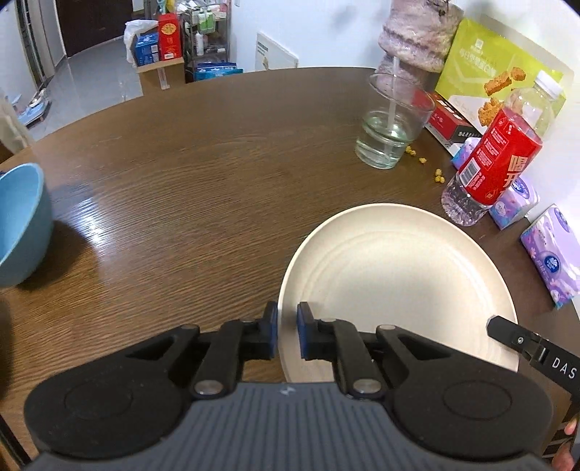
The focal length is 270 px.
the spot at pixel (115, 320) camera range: 192 millimetres.
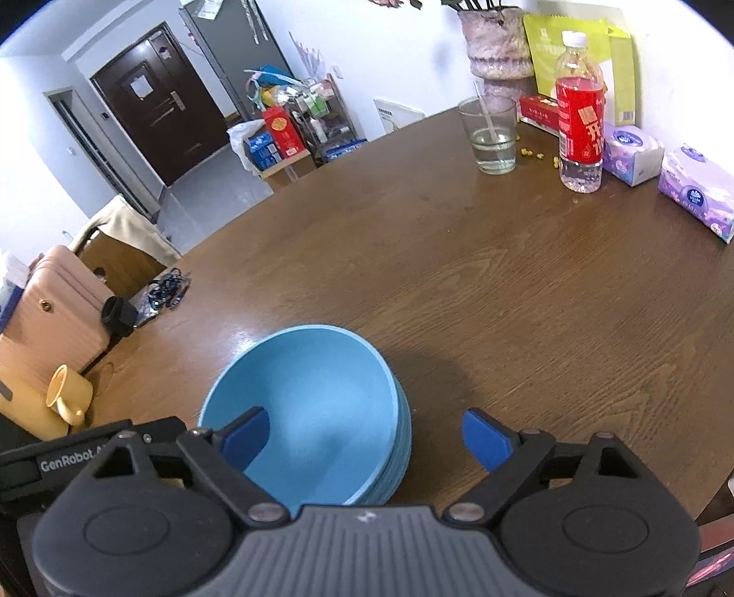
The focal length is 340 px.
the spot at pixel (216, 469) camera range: 67 millimetres.
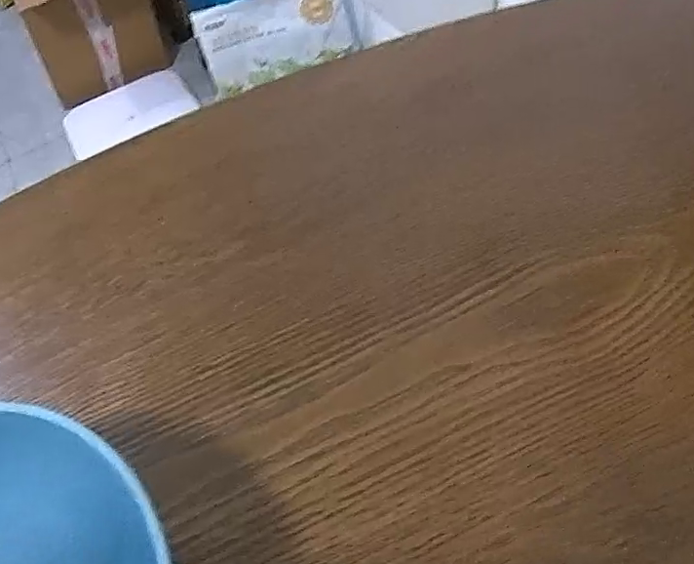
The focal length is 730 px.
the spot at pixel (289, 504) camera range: 259 millimetres.
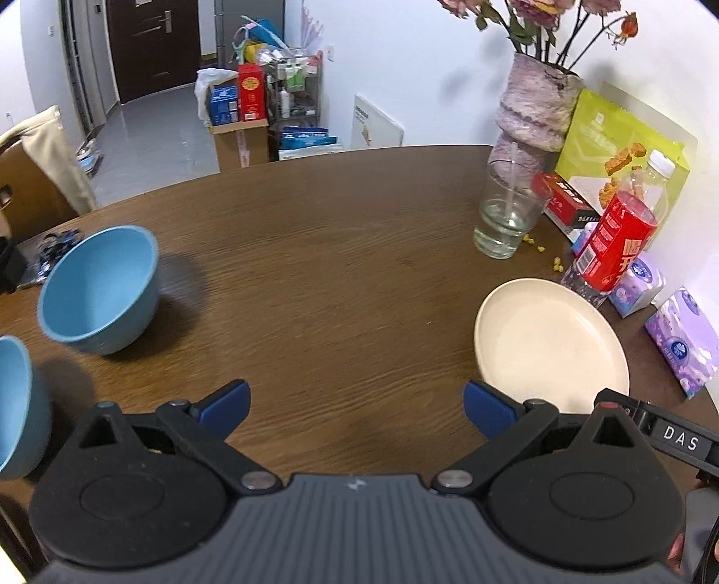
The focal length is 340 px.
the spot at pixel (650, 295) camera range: 336 millimetres.
